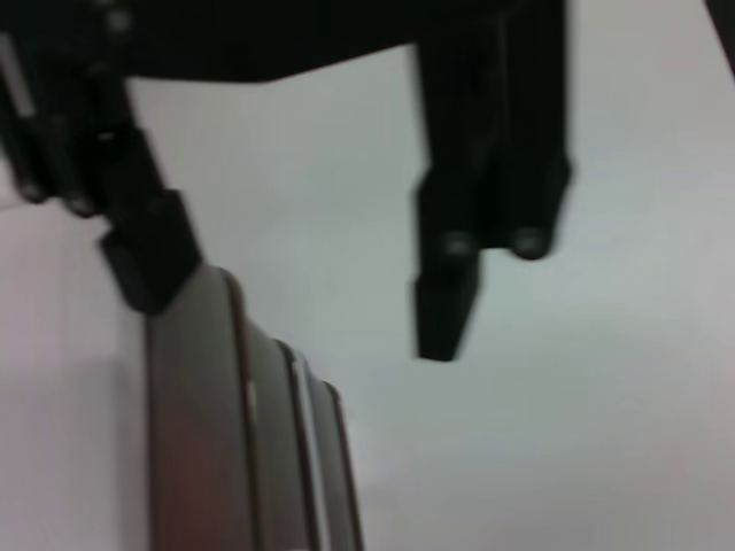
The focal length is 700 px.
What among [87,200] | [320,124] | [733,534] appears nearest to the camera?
[87,200]

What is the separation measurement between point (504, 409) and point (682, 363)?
109mm

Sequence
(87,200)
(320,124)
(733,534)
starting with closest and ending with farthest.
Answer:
(87,200) → (733,534) → (320,124)

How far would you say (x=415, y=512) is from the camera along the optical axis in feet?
1.394

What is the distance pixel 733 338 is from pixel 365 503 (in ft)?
0.796

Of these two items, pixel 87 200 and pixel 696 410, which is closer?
pixel 87 200

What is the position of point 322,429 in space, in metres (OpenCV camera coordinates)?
(-0.025, 0.081, 0.391)

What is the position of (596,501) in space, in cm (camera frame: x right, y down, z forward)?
(13.3, 12.6, 41.0)

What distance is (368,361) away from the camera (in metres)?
0.459

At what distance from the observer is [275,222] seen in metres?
0.503

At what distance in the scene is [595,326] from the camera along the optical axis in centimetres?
44.1

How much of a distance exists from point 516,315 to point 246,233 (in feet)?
0.649

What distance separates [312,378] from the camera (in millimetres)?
403

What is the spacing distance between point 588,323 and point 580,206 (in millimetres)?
81

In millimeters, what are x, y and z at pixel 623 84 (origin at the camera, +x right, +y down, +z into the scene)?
(180, -140, 497)

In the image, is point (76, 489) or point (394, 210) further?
point (394, 210)

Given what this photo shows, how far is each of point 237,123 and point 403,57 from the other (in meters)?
0.135

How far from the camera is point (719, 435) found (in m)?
0.410

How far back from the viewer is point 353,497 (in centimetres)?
42.7

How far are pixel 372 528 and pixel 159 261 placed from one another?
31.9cm

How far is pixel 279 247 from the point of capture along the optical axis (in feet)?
1.627

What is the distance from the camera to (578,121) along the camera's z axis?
493 millimetres
